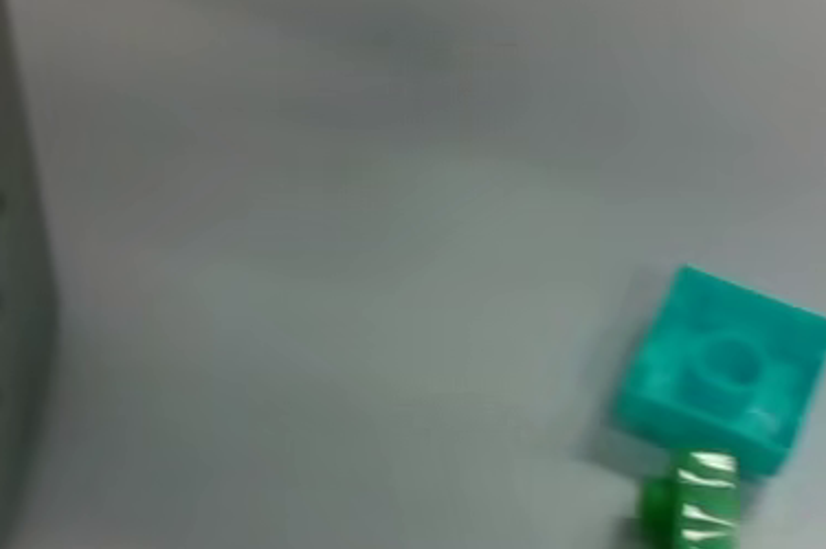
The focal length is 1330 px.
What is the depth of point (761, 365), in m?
0.242
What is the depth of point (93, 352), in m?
0.249
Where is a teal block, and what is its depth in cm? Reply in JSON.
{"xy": [728, 363], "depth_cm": 24.5}
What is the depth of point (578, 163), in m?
0.280
